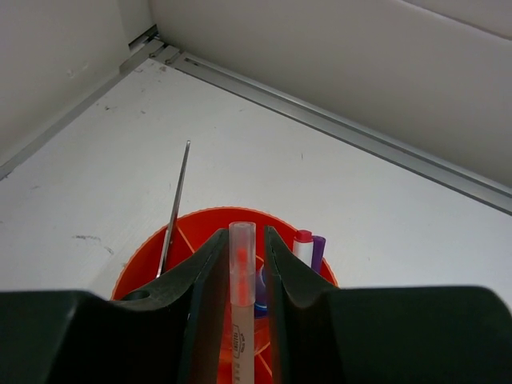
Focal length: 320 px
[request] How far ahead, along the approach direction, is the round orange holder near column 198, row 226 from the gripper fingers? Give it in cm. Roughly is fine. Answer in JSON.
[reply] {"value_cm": 5}
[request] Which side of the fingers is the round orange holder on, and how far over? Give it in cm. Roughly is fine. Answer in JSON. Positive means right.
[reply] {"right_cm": -4}
